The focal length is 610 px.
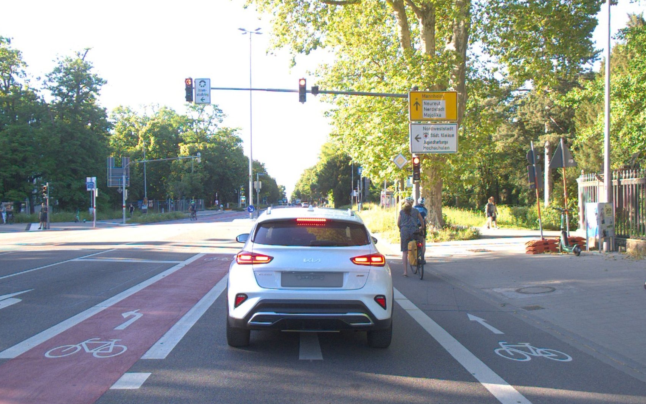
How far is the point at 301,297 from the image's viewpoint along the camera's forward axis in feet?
19.7

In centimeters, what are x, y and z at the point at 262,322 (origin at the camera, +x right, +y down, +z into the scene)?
(-60, 114, 605)

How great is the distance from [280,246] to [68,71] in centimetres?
6177

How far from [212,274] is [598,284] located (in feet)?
25.5

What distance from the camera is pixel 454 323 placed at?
27.0ft

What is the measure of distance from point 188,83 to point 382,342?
698 inches

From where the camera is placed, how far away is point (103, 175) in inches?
2559

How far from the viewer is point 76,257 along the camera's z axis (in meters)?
17.6

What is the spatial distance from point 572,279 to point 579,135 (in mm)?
8600

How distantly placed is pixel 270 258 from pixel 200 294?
15.4 feet

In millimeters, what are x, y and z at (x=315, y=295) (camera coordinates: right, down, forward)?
(-71, 877, 6028)

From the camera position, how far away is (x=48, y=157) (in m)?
65.5

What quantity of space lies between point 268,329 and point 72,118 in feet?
197

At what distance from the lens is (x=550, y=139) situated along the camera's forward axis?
70634 mm

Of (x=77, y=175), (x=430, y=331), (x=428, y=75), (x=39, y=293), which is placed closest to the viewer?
(x=430, y=331)

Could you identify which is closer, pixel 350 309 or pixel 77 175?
pixel 350 309

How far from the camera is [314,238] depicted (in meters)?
6.21

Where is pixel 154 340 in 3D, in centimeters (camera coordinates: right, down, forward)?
(-192, 150, 692)

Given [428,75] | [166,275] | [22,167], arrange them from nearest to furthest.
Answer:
[166,275] → [428,75] → [22,167]

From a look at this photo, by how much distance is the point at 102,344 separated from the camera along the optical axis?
6.74m

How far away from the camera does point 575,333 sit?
7.67m

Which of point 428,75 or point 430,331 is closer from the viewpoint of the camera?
point 430,331
